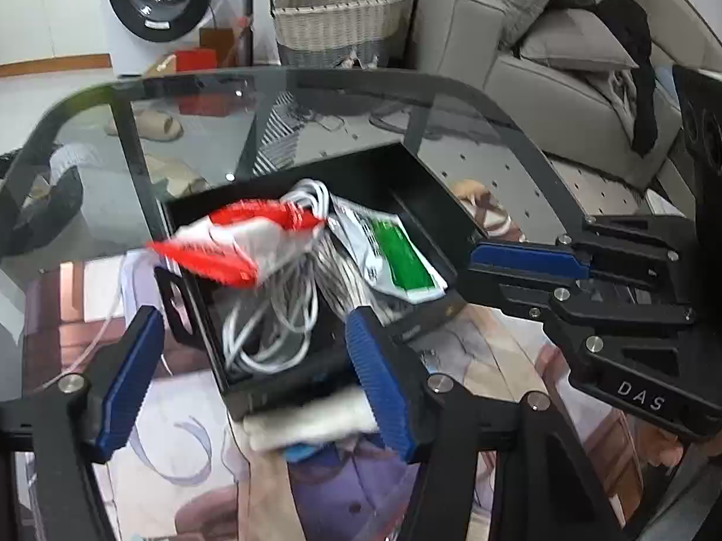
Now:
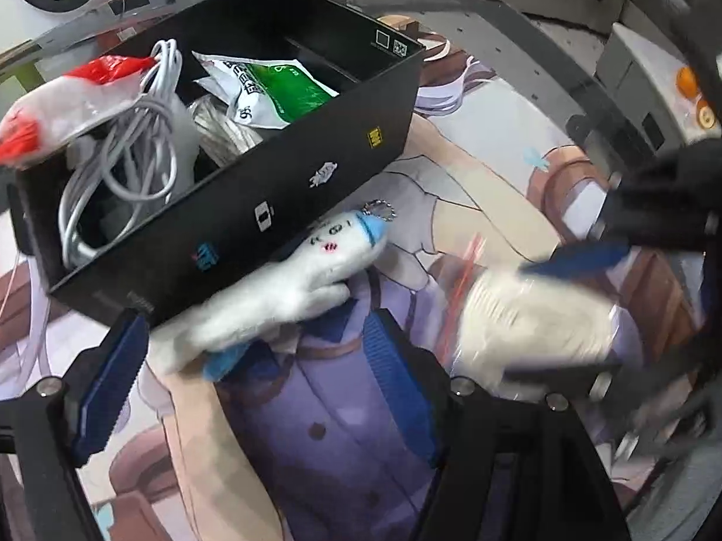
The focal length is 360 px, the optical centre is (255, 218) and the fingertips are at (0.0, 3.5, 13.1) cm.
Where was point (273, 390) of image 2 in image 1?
[331, 475]
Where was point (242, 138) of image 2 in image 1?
[355, 285]
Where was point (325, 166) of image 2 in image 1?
[414, 328]
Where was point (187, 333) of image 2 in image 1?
[288, 426]
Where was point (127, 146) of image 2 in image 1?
[285, 281]
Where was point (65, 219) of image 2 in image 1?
[235, 332]
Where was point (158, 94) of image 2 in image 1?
[315, 242]
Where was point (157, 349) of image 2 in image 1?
[254, 430]
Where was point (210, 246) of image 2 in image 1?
[329, 372]
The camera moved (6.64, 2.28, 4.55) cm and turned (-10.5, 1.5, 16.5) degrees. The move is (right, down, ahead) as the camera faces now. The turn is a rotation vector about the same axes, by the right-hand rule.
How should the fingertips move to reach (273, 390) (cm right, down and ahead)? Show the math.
Same point in image 1: (331, 475)
Lens distortion: too large to triangulate
Depth by eye ≈ 14.2 cm
Right of the camera ≈ 0.8 cm
Down from the camera ≈ 7.4 cm
Offset = (right, down, depth) − fingertips = (0.8, 7.4, 14.2) − (0.0, 3.5, 13.1) = (0.8, 3.9, 1.1) cm
Would the fingertips close on that exact spot? no
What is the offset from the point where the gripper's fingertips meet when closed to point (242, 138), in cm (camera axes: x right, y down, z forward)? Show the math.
Same point in image 1: (355, 285)
Lens distortion: small
With the camera's turn undone = (355, 285) rotated by (10.5, -1.5, -16.5) degrees = (349, 190)
Disparity in x = 349 − 242 = 107 px
Pixels from centre = 349 − 255 = 94 px
Depth = (focal length × move right − pixels from centre × move ahead) ÷ disparity = (360 × 6.64 − 94 × 4.55) ÷ 107 = (2390.4 − 427.7) ÷ 107 = 1962.7 ÷ 107 = 18.3 cm
Right of the camera = (x − centre x) × depth ÷ focal length = (242 − 255) × 18.3 ÷ 360 = -0.7 cm
Down from the camera = (y − centre y) × depth ÷ focal length = (138 − 218) × 18.3 ÷ 360 = -4.1 cm
Offset = (right, down, depth) − fingertips = (-0.7, -4.1, 18.3) − (0.0, 3.5, 13.1) = (-0.7, -7.6, 5.2) cm
Would the fingertips close on that exact spot? no
